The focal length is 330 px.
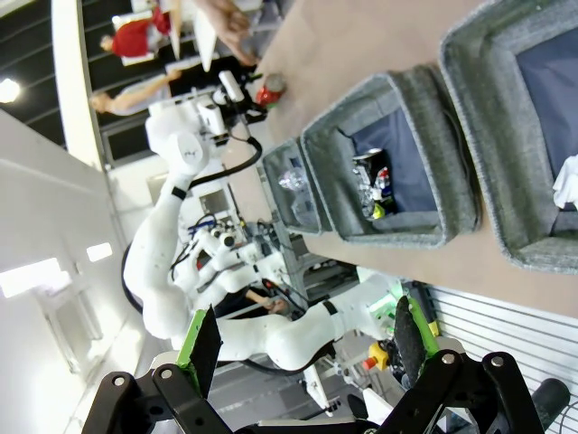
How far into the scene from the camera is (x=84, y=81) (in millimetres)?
4401

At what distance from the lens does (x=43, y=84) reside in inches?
155.06

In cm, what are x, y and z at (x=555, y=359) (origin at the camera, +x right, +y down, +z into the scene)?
(48.1, 23.9, 41.2)

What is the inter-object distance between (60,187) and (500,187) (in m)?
4.260

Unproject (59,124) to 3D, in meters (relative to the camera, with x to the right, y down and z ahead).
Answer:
(-3.825, -1.697, 4.437)

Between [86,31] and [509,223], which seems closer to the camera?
[509,223]

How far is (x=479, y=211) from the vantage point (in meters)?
0.361

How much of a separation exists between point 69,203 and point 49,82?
94.94 inches

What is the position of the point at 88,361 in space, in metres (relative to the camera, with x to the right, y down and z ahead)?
(-1.805, 1.234, 2.458)

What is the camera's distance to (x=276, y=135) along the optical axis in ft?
3.228

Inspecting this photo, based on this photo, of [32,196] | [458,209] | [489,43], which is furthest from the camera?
[32,196]

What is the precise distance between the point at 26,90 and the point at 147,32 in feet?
9.943

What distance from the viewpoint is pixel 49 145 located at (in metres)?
3.199

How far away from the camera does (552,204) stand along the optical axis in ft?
0.830

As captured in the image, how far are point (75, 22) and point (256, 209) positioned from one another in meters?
4.804

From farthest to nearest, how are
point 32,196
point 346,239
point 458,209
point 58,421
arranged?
point 32,196 > point 58,421 > point 346,239 > point 458,209

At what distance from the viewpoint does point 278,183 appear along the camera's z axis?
0.946 metres

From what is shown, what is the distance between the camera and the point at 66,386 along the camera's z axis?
6.147 ft

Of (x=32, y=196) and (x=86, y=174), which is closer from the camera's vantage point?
(x=32, y=196)

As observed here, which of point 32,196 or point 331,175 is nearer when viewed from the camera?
point 331,175

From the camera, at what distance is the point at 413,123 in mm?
329

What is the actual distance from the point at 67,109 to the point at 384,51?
19.261ft

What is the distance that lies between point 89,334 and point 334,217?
3154 mm
